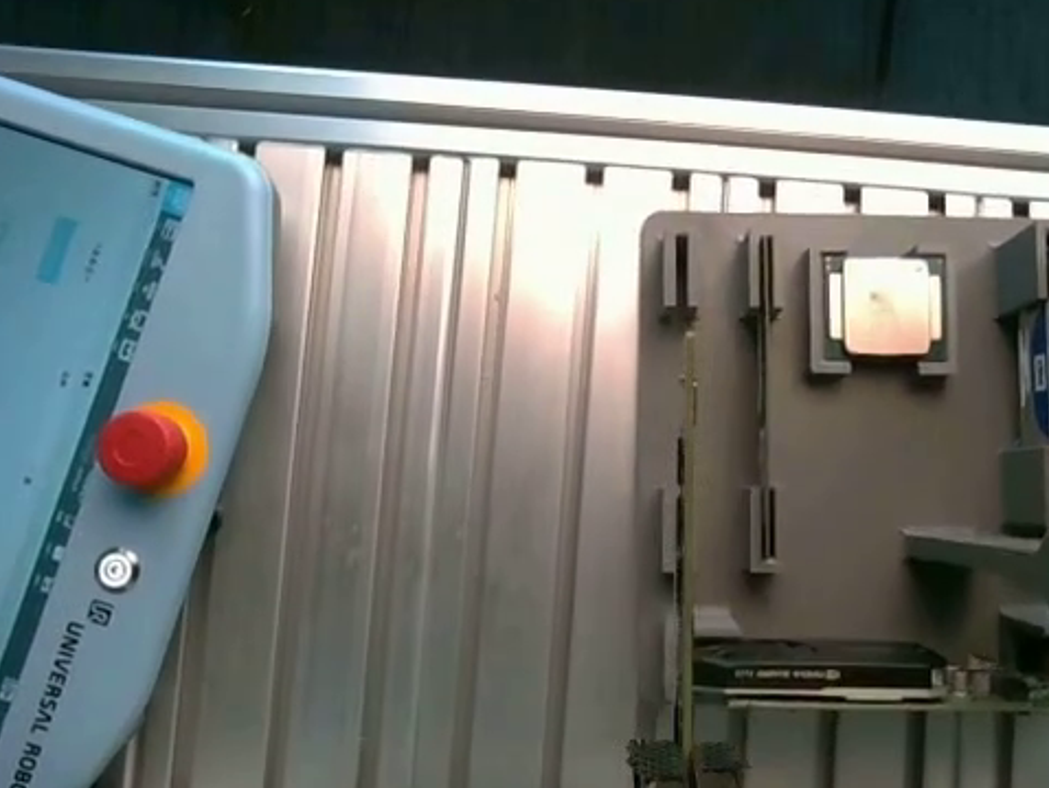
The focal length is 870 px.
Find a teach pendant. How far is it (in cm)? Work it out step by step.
Location: (77, 446)
Opposite edges: (109, 113), (109, 760)
Apparent size = 760 - 113 = 647 px
Physical size ≈ 26.0 cm
Depth = focal length × physical size / apparent size = 870 × 26.0 / 647 = 35.0 cm
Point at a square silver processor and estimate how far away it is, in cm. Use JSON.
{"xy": [889, 308], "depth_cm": 37.4}
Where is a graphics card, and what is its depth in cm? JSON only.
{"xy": [824, 666], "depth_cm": 30.3}
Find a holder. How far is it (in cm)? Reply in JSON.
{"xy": [867, 512], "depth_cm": 38.0}
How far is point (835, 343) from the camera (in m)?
0.374
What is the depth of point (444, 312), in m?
0.389
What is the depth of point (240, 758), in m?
0.367
